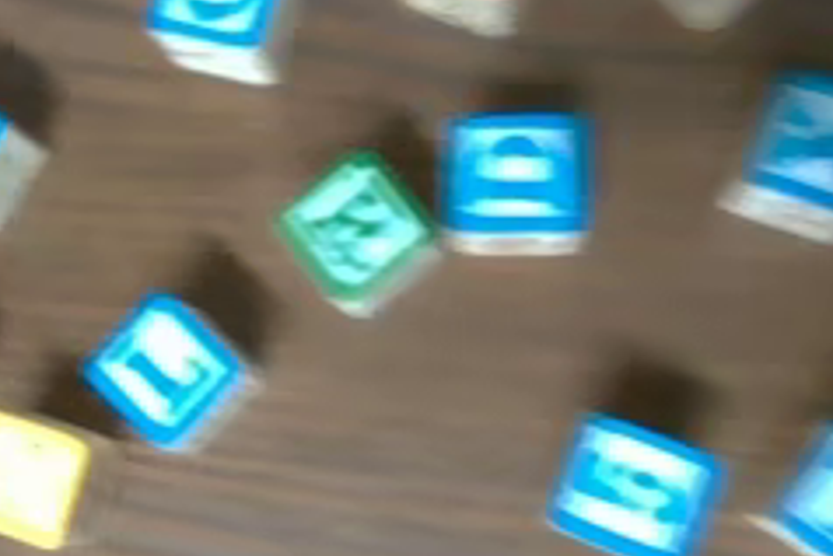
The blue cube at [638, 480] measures thirty-five millimetres across.
